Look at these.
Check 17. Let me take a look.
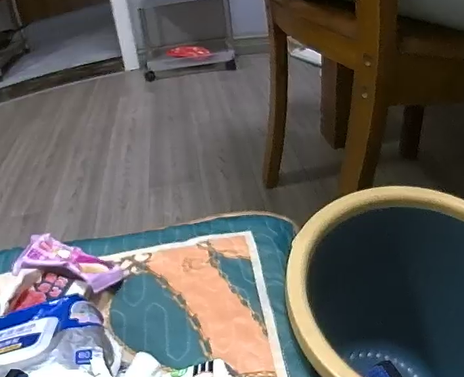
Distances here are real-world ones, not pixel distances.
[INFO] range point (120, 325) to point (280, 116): 0.554 m.
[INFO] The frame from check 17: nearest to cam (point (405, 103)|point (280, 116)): Point (405, 103).
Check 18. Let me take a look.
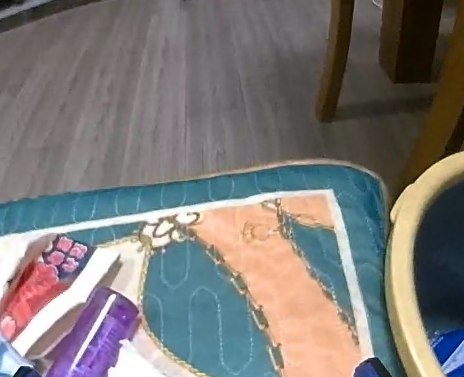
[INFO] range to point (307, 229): 0.283 m.
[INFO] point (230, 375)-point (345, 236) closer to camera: Point (230, 375).
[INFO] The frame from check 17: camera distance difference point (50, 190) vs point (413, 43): 0.551 m.
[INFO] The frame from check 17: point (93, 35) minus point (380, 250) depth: 1.899 m.
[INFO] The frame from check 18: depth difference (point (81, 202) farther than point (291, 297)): 0.075 m.
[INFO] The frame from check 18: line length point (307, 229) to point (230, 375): 0.115 m.
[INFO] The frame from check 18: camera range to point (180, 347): 0.237 m.
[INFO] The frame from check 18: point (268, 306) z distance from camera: 0.249 m.
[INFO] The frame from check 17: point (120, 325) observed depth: 0.335 m.
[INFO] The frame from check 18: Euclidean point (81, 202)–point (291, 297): 0.191 m.
